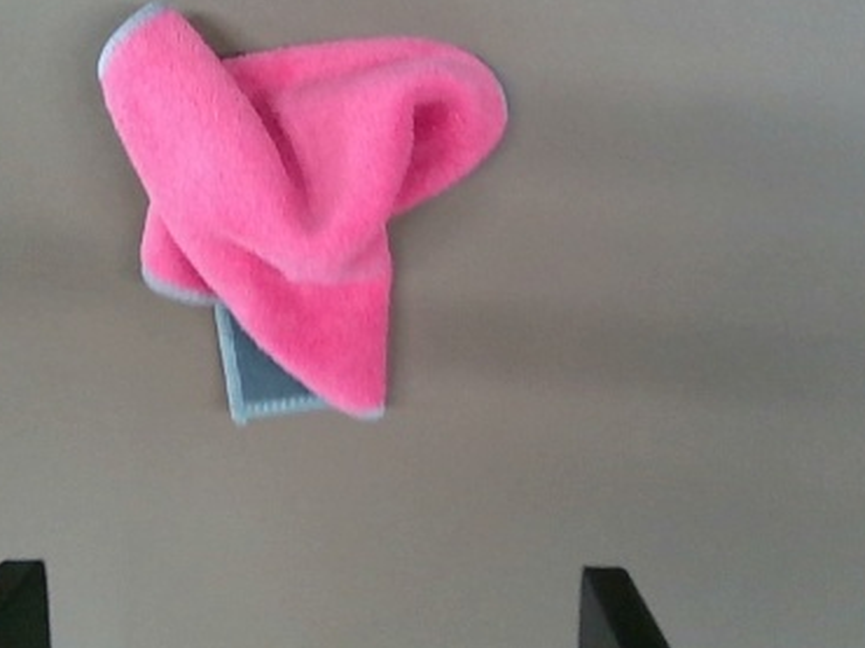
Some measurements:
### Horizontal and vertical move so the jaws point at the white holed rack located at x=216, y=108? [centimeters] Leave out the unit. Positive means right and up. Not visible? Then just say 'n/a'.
n/a

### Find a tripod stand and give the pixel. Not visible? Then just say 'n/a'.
n/a

### Align with the towel located at x=295, y=207: left or right? Not visible? Then just say 'n/a'.
left

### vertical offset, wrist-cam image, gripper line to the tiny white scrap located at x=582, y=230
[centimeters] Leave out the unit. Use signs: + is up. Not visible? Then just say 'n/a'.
n/a

